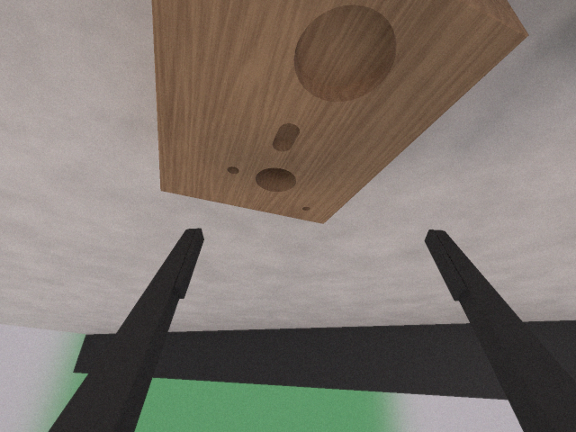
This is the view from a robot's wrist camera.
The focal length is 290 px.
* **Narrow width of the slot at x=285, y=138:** 0.010 meters
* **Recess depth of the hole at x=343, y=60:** 0.010 meters
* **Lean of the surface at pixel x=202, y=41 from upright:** 90°
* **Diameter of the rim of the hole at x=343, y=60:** 0.036 meters
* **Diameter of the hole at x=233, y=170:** 0.007 meters
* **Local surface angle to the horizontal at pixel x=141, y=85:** 0°
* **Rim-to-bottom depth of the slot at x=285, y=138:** 0.008 meters
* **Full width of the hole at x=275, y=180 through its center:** 0.024 meters
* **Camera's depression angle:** 28°
